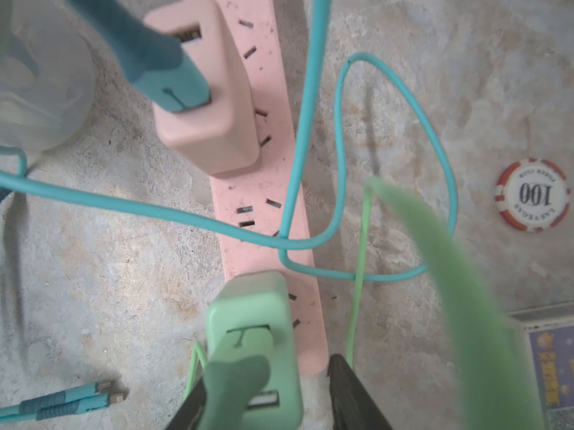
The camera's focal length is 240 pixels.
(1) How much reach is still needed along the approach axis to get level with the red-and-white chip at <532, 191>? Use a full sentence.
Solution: The along-axis distance from the fingertips to the red-and-white chip at <532, 191> works out to 0.077 m.
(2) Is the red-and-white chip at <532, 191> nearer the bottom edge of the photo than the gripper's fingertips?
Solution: No.
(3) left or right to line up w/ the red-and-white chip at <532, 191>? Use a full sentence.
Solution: For alignment with the red-and-white chip at <532, 191>, the direction of travel is right.
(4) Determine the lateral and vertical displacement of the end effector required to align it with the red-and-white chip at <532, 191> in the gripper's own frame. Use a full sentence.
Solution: Aligning the claw with the red-and-white chip at <532, 191> in the gripper's frame takes 0.152 m to the right and 0.042 m up.
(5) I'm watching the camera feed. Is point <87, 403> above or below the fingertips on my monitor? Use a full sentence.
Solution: Point <87, 403> appears below the fingertips in the picture.
